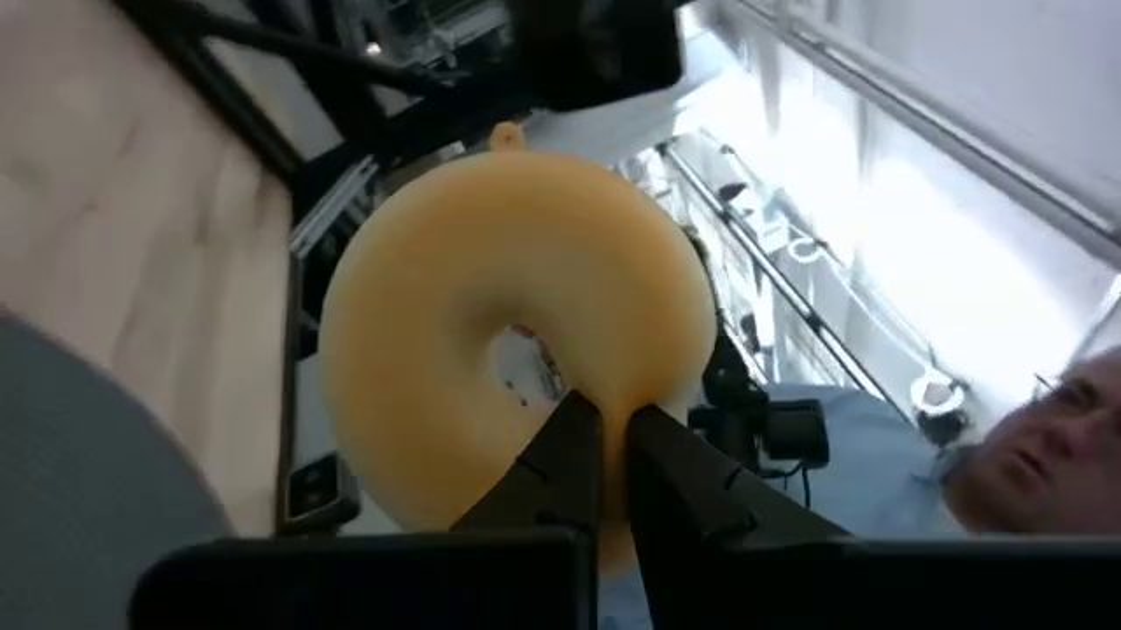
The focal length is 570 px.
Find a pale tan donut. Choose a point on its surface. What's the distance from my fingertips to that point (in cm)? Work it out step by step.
Where the fingertips would meet: pixel (618, 419), depth ≈ 11.0 cm
Pale tan donut: pixel (519, 238), depth ≈ 10.4 cm
Ahead = object depth - fingertip depth = 10.4 - 11.0 = -0.6 cm
Right of the fingertips ≈ -1.9 cm
Down from the fingertips ≈ -3.4 cm
Distance = √(ahead² + right² + down²) = √((-0.6)² + (-1.9)² + (-3.4)²) = 3.9 cm
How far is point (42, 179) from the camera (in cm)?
35.1
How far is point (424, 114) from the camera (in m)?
0.704
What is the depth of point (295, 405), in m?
0.502
